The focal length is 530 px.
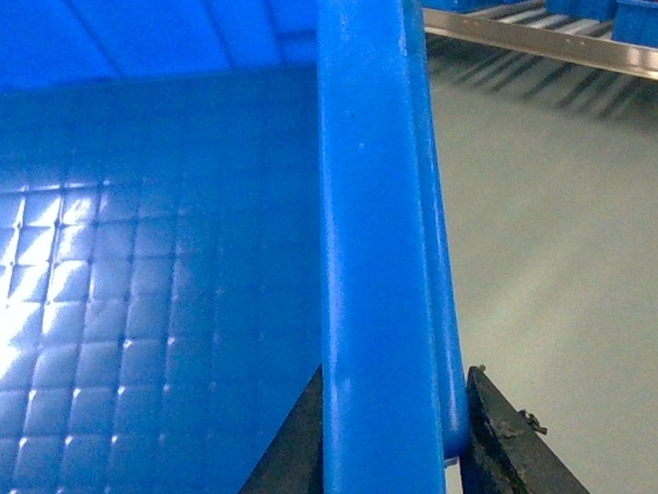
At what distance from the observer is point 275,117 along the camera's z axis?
26.7cm

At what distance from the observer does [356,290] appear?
7.6 cm

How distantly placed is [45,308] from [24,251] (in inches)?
1.36

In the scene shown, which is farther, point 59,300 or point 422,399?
point 59,300

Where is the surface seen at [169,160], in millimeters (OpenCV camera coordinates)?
(-82, -45, 275)

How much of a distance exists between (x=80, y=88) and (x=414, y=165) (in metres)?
0.269

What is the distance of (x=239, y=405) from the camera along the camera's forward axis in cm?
22.4

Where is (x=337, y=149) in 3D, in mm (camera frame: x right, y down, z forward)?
(1, -15, 83)

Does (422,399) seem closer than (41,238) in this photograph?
Yes

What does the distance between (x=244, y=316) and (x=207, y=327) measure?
0.018 m

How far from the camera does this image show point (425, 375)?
0.241 ft

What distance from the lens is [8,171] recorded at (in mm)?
286

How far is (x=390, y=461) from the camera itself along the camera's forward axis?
68mm

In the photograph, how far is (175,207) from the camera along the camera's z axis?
10.53 inches

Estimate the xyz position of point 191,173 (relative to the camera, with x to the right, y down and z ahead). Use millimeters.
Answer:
(-69, -37, 271)

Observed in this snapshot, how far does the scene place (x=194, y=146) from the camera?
10.78 inches

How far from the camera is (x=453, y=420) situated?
0.079m

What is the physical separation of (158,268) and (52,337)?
0.189 ft

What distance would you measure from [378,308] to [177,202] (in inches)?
8.35

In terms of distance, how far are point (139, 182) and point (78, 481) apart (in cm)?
14.1

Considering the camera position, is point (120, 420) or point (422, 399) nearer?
point (422, 399)
